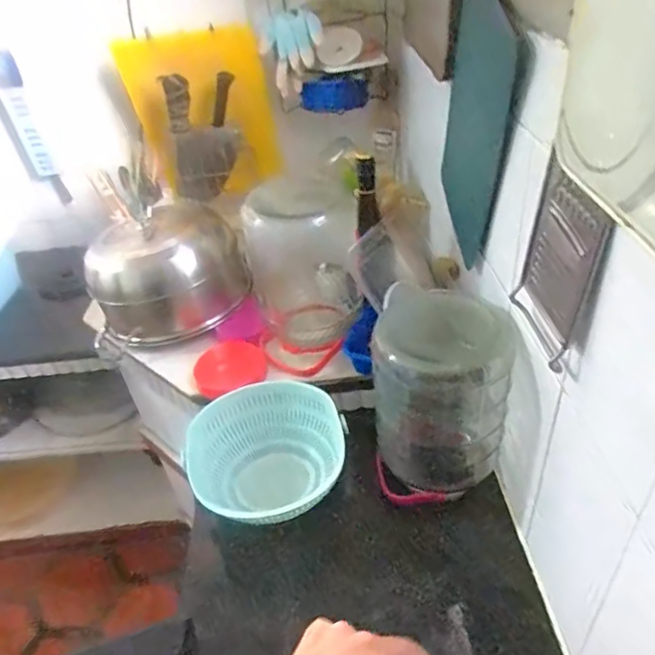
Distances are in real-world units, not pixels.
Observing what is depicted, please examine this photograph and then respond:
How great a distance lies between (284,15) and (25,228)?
0.85m

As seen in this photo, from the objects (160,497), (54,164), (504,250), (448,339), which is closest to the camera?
(448,339)

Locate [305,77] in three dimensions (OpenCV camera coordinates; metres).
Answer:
(-0.044, -0.511, 1.122)

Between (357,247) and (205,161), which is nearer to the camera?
(357,247)

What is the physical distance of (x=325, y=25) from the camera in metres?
1.11

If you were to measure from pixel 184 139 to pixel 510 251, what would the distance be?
28.21 inches

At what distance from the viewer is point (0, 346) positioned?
114.2 centimetres

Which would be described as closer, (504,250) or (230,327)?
(504,250)

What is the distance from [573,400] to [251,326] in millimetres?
564

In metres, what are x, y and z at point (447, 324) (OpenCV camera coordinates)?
(0.139, -0.004, 0.639)

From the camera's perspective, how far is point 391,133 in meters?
1.29

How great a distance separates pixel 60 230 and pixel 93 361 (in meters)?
0.49

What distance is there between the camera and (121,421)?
1404 millimetres

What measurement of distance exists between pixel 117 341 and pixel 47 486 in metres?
0.85

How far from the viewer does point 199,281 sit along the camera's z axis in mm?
940

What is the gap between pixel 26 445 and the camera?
4.603 feet

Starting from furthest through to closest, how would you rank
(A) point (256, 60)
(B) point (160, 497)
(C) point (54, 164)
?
(B) point (160, 497) → (C) point (54, 164) → (A) point (256, 60)

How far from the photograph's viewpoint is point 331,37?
109.1 cm

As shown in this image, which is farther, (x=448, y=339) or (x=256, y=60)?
(x=256, y=60)

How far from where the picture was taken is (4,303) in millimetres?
1162

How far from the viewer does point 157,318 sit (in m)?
0.97

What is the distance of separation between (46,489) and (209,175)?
3.404 ft

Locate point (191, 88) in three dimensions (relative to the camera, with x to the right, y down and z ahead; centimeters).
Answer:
(-26.9, -47.3, 108.8)
